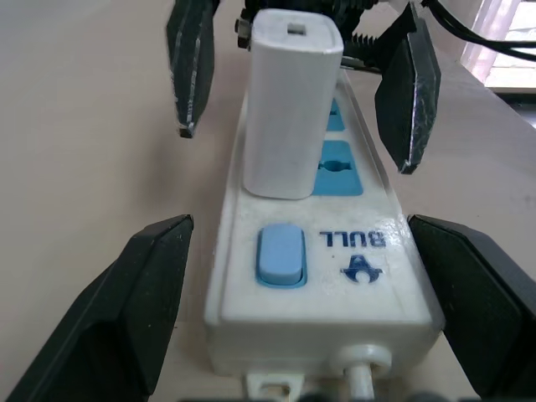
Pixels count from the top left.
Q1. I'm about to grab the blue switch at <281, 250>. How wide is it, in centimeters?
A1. 1.3 centimeters

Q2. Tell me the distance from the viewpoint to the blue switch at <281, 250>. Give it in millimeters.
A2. 85 millimeters

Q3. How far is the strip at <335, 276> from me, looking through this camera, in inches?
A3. 3.3 inches

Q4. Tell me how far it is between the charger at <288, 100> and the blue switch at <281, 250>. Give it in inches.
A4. 1.5 inches

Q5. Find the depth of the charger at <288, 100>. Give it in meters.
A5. 0.085 meters

